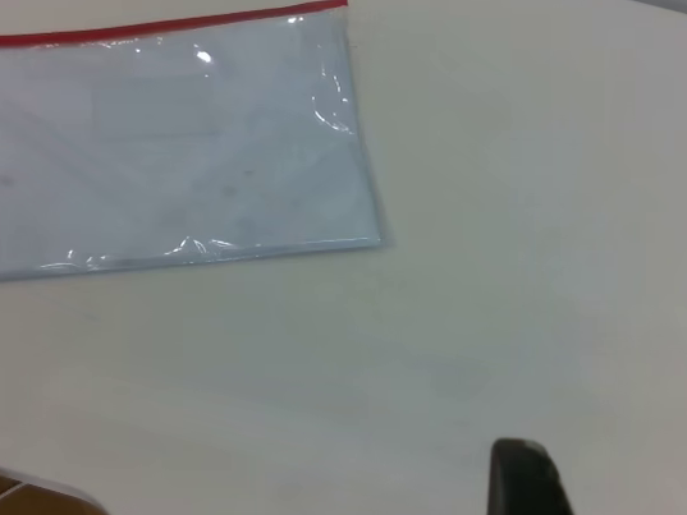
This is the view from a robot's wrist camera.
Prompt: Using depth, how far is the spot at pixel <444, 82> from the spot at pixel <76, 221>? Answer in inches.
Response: 12.3 in.

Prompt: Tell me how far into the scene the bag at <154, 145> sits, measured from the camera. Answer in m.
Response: 0.587 m.

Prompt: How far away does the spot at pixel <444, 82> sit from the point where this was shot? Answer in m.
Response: 0.647 m.

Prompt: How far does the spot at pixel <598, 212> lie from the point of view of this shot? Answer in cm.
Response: 58.8 cm.

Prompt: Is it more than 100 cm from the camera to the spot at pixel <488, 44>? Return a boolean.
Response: False

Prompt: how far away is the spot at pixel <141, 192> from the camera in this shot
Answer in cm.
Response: 56.4 cm.

